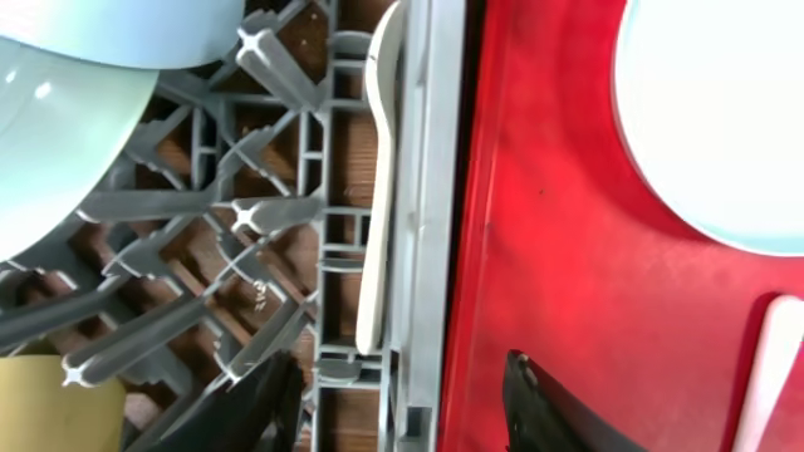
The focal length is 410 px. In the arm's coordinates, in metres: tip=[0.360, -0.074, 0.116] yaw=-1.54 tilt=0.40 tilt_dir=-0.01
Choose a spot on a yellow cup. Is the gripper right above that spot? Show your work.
Yellow cup: pixel (50, 408)
Going straight down, the gripper lands at: (397, 327)
Gap right in the picture ≈ -0.130 m
Gap up in the picture ≈ -0.040 m
Picture right, in the arm's axes = (cos(yaw), sin(yaw)) = (cos(-1.54), sin(-1.54)) = (0.031, -1.000)
Picture up, in the arm's axes = (-sin(yaw), cos(yaw)) = (1.000, 0.031)
Move = gap right × picture right + gap up × picture up = -0.130 × (0.031, -1.000) + (-0.040) × (1.000, 0.031) = (-0.044, 0.129) m
Goal = tip + move = (0.360, -0.074) + (-0.044, 0.129) = (0.316, 0.055) m
Distance to move = √((-0.044)² + 0.129²) = 0.136 m
Lined up (within 0.02 m)? 0.136 ≥ 0.02, so no
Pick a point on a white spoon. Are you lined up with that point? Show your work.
White spoon: pixel (377, 215)
Going straight down, the gripper lands at: (397, 327)
Gap right in the picture ≈ -0.008 m
Gap up in the picture ≈ 0.034 m
Picture right, in the arm's axes = (cos(yaw), sin(yaw)) = (cos(-1.54), sin(-1.54)) = (0.031, -1.000)
Picture up, in the arm's axes = (-sin(yaw), cos(yaw)) = (1.000, 0.031)
Move = gap right × picture right + gap up × picture up = -0.008 × (0.031, -1.000) + 0.034 × (1.000, 0.031) = (0.034, 0.009) m
Goal = tip + move = (0.360, -0.074) + (0.034, 0.009) = (0.394, -0.065) m
Distance to move = √(0.034² + 0.009²) = 0.035 m
Lined up (within 0.02 m)? 0.035 ≥ 0.02, so no
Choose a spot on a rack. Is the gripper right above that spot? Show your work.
Rack: pixel (421, 188)
Going straight down, the gripper lands at: (397, 327)
Gap right in the picture ≈ 0.006 m
Gap up in the picture ≈ 0.043 m
Picture right, in the arm's axes = (cos(yaw), sin(yaw)) = (cos(-1.54), sin(-1.54)) = (0.031, -1.000)
Picture up, in the arm's axes = (-sin(yaw), cos(yaw)) = (1.000, 0.031)
Move = gap right × picture right + gap up × picture up = 0.006 × (0.031, -1.000) + 0.043 × (1.000, 0.031) = (0.043, -0.005) m
Goal = tip + move = (0.360, -0.074) + (0.043, -0.005) = (0.403, -0.079) m
Distance to move = √(0.043² + (-0.005)²) = 0.043 m
Lined up (within 0.02 m)? 0.043 ≥ 0.02, so no
